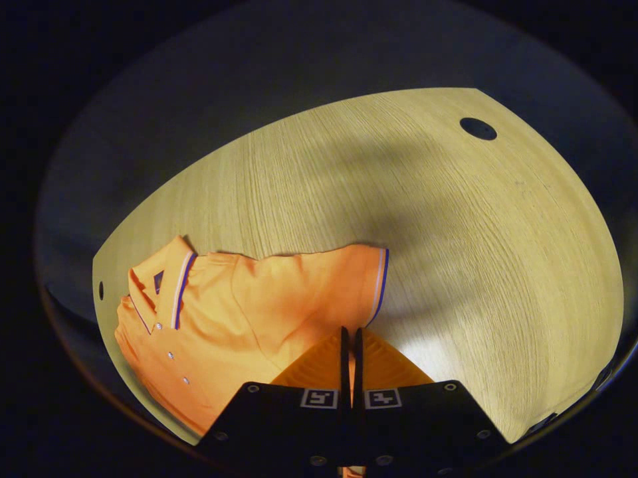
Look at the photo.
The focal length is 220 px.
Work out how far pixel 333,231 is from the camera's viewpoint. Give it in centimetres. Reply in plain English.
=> From where the picture was taken, pixel 333,231 is about 19.2 cm away.
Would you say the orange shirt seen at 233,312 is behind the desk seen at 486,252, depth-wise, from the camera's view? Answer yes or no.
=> Yes
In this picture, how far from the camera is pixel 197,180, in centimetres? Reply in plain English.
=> The distance between the camera and pixel 197,180 comes out to 27.8 cm.
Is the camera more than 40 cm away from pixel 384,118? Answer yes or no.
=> No
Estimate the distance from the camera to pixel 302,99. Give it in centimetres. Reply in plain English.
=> Pixel 302,99 sits 25.2 cm from the camera.
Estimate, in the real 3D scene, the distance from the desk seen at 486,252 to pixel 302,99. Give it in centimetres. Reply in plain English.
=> The direct distance between the desk seen at 486,252 and pixel 302,99 works out to 32.1 cm.
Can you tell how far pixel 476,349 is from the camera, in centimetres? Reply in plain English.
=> The camera sees pixel 476,349 at a depth of 12.1 cm.
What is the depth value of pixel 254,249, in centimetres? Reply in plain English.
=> Pixel 254,249 is at a depth of 20.8 cm.
